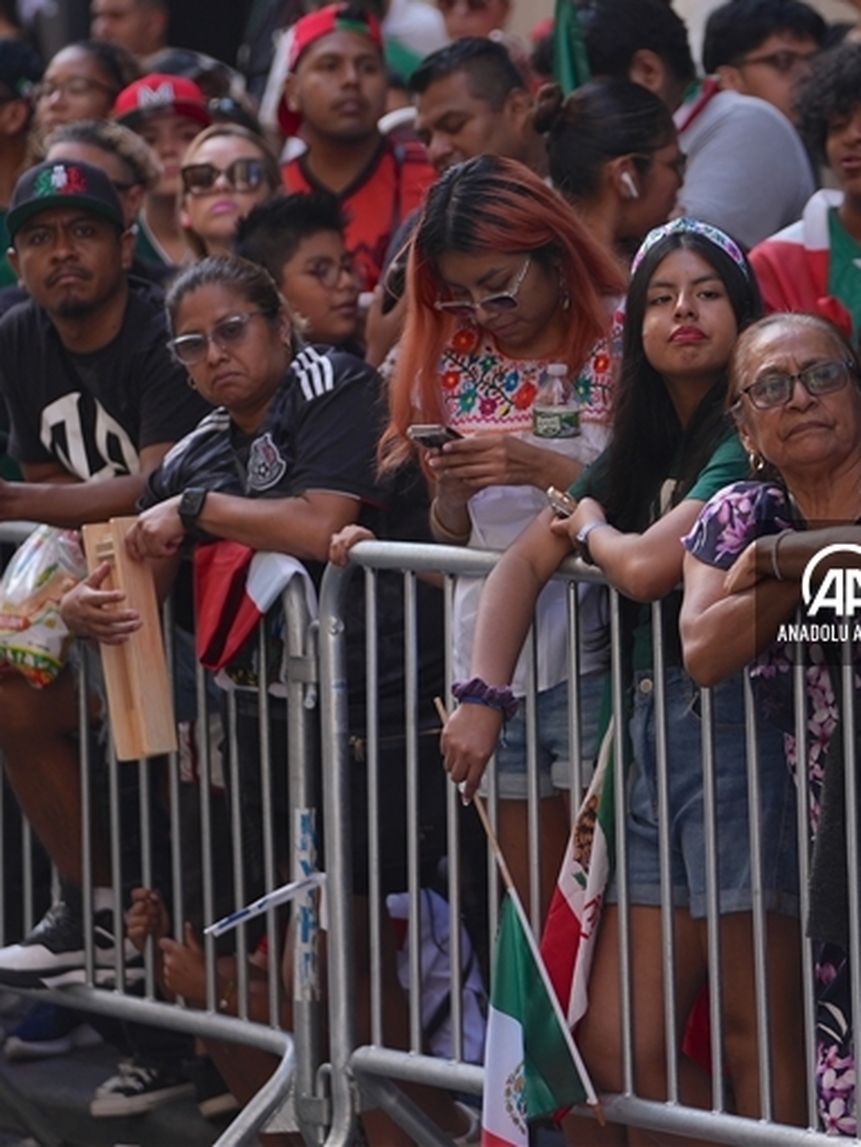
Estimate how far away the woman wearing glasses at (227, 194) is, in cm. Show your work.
Edge pixels: (227, 123), (227, 253)
True size ≈ 32.7 cm
Size in pixels = 253 - 123 = 130 px
Focal length ≈ 6470 px
Depth = focal length * true size / size in pixels = 6470 * 32.7 / 130 = 1627.5 cm
